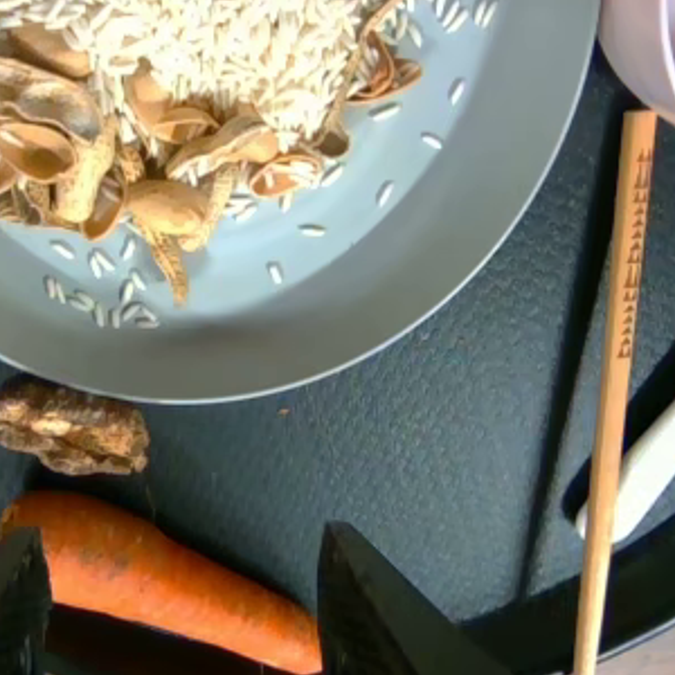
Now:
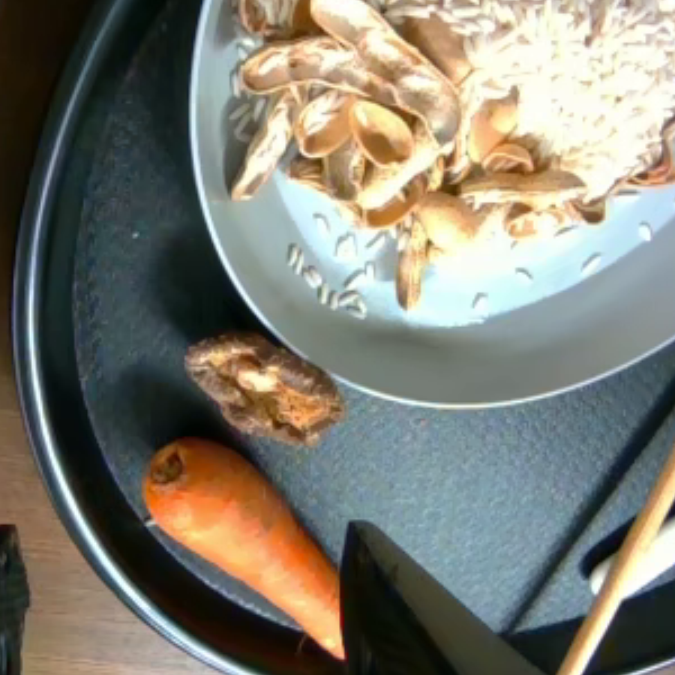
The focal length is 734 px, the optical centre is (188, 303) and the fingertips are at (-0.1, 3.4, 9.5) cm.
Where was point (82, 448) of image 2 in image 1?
out of view
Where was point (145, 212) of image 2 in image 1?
out of view
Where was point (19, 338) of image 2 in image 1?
out of view
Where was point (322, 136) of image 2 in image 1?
[3, 168]
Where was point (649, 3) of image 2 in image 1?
out of view
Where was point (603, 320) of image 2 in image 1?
[431, 242]
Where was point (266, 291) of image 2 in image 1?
[35, 331]
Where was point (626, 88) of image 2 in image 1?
[277, 12]
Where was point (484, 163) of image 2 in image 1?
[169, 137]
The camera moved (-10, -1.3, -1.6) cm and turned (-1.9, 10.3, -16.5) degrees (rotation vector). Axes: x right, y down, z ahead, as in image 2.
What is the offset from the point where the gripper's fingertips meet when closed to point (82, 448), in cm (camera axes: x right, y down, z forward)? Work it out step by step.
Same point in image 1: out of view, so can't triangulate
Depth ≈ 22.6 cm
Right of the camera = (x - centre x) × depth / focal length = (82 - 188) × 22.6 / 734 = -3.3 cm
Down from the camera = (y - centre y) × depth / focal length = (448 - 303) × 22.6 / 734 = 4.5 cm
From the fingertips = (right, down, depth) - fingertips = (-3.3, 4.5, 22.6) - (-0.1, 3.4, 9.5) = (-3.2, 1.1, 13.1) cm
Would the fingertips close on that exact spot? no
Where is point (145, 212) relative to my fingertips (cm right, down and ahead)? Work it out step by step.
Same point in image 1: out of view, so can't triangulate
Depth ≈ 20.2 cm
Right of the camera = (x - centre x) × depth / focal length = (145 - 188) × 20.2 / 734 = -1.2 cm
Down from the camera = (y - centre y) × depth / focal length = (212 - 303) × 20.2 / 734 = -2.5 cm
From the fingertips = (right, down, depth) - fingertips = (-1.2, -2.5, 20.2) - (-0.1, 3.4, 9.5) = (-1.1, -5.9, 10.7) cm
Would the fingertips close on that exact spot? no
